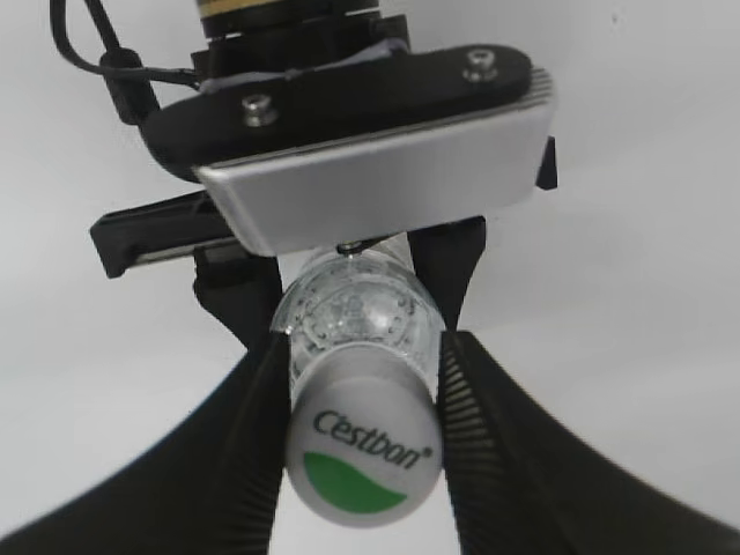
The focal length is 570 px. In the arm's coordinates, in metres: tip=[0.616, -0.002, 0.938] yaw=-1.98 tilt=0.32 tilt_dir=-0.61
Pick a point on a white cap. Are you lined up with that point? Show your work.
White cap: pixel (361, 457)
Where the gripper would land: (367, 375)
Offset right in the image ~ -0.003 m
Offset up in the image ~ -0.011 m
Image right, in the arm's axes = (cos(yaw), sin(yaw)) = (cos(-1.98), sin(-1.98)) = (-0.398, -0.917)
Image up, in the arm's axes = (-sin(yaw), cos(yaw)) = (0.917, -0.398)
Move = offset right * image right + offset up * image up = -0.003 * (-0.398, -0.917) + (-0.011) * (0.917, -0.398) = (-0.009, 0.007) m
Goal = tip + move = (0.616, -0.002) + (-0.009, 0.007) = (0.607, 0.005) m
Distance to move = sqrt((-0.009)**2 + 0.007**2) = 0.011 m
Lined up (within 0.02 m)? 0.011 < 0.02, so yes
